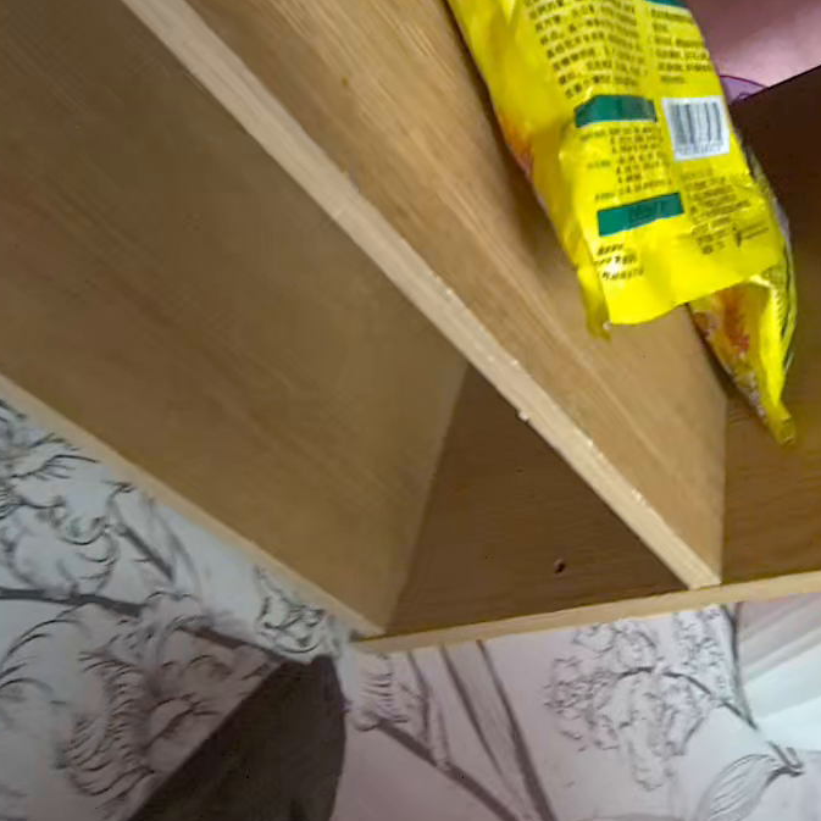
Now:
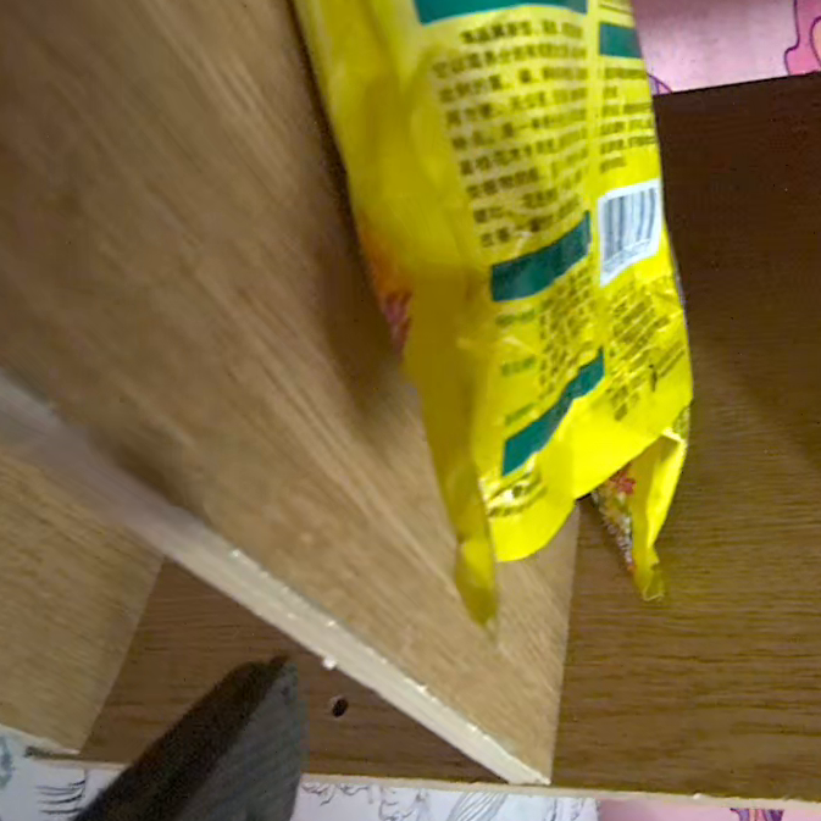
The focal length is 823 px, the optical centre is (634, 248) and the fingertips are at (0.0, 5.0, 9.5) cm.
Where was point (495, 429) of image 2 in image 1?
[589, 203]
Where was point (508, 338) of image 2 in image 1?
[588, 147]
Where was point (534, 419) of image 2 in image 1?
[619, 204]
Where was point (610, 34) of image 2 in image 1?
out of view
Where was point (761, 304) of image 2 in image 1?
out of view
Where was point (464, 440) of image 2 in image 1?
[570, 212]
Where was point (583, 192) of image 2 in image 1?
[643, 84]
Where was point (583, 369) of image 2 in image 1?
[661, 196]
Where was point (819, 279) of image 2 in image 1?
out of view
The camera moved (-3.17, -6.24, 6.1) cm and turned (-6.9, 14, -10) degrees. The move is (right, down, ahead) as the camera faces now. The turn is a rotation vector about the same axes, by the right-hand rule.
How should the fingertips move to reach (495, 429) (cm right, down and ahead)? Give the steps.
In image 1: (589, 203)
Lens distortion: small
With the camera's turn undone = (589, 203) rotated by (6.9, -14, 10) degrees = (397, 72)
Disparity in y = 72 − 429 = -357 px
Pixels from centre = 72 − 248 = -176 px
Depth = (focal length × move down − pixels from centre × move ahead) ÷ disparity = (823 × (-6.24) − (-176) × 6.1) ÷ (-357) = (-5135.52 − (-1073.6)) ÷ (-357) = -4061.92 ÷ (-357) = 11.4 cm
Right of the camera = (x − centre x) × depth ÷ focal length = (495 − 634) × 11.4 ÷ 823 = -1.9 cm
Down from the camera = (y − centre y) × depth ÷ focal length = (429 − 248) × 11.4 ÷ 823 = 2.5 cm
From the fingertips = (right, down, depth) − fingertips = (-1.9, 2.5, 11.4) − (0.0, 5.0, 9.5) = (-1.9, -2.5, 1.9) cm
Between the fingers? no
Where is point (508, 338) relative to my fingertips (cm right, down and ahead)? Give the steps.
In image 1: (588, 147)
Lens distortion: small
With the camera's turn undone = (588, 147) rotated by (6.9, -14, 10) degrees = (405, 12)
Disparity in y = 12 − 338 = -326 px
Pixels from centre = 12 − 248 = -236 px
Depth = (focal length × move down − pixels from centre × move ahead) ÷ disparity = (823 × (-6.24) − (-236) × 6.1) ÷ (-326) = (-5135.52 − (-1439.6)) ÷ (-326) = -3695.92 ÷ (-326) = 11.3 cm
Right of the camera = (x − centre x) × depth ÷ focal length = (508 − 634) × 11.3 ÷ 823 = -1.7 cm
Down from the camera = (y − centre y) × depth ÷ focal length = (338 − 248) × 11.3 ÷ 823 = 1.2 cm
From the fingertips = (right, down, depth) − fingertips = (-1.7, 1.2, 11.3) − (0.0, 5.0, 9.5) = (-1.7, -3.8, 1.8) cm
Between the fingers? no
